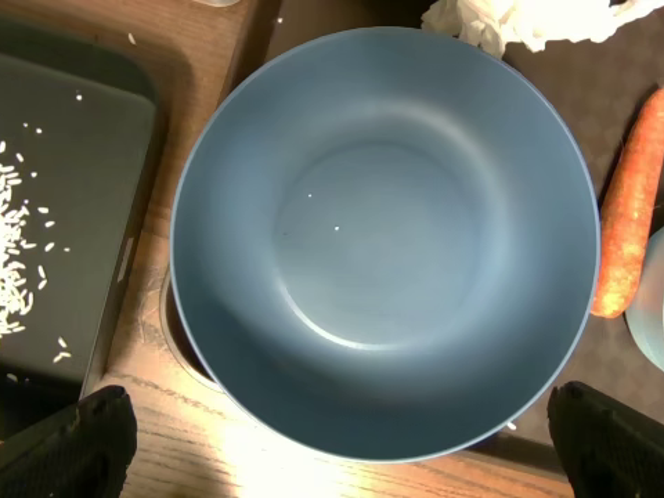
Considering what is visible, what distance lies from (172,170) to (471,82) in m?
0.163

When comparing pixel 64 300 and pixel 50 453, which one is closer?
pixel 50 453

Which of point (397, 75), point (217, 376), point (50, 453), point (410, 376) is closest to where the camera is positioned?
point (50, 453)

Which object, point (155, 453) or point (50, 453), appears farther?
point (155, 453)

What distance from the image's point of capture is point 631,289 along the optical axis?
0.783 ft

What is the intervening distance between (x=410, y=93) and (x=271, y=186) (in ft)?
0.288

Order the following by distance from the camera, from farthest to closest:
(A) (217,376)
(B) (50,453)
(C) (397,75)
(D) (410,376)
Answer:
1. (D) (410,376)
2. (C) (397,75)
3. (A) (217,376)
4. (B) (50,453)

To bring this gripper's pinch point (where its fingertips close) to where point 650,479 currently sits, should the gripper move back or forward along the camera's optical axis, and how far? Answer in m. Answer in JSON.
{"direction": "back", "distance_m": 0.029}

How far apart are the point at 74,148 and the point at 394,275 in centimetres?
18.7

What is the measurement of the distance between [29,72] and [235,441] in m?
0.229

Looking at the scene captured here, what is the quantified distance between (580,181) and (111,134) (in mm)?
241

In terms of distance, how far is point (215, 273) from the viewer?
0.228 meters

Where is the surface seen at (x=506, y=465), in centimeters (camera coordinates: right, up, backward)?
(10.4, -12.8, -26.2)

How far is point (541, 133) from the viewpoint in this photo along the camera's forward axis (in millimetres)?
217

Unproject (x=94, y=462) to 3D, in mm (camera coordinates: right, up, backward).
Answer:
(-43, -39, -82)

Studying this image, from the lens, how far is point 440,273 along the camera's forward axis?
255mm

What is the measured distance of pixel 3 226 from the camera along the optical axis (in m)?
0.239

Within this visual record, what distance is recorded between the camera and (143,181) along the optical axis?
23.6cm

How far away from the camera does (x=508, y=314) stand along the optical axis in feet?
0.796

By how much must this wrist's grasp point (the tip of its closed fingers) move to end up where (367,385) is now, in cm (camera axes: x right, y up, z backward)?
(1.9, -4.1, -15.1)

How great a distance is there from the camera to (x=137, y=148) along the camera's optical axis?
24.2 centimetres

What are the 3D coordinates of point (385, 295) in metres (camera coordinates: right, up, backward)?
(0.030, -0.026, -0.254)

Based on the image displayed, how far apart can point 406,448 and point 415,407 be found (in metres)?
0.027

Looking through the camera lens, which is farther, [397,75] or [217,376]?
[397,75]

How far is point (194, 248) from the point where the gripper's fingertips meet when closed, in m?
0.142

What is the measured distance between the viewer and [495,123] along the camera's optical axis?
0.754ft

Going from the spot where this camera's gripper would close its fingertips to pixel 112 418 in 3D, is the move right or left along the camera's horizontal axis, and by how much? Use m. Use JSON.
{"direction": "left", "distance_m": 0.044}
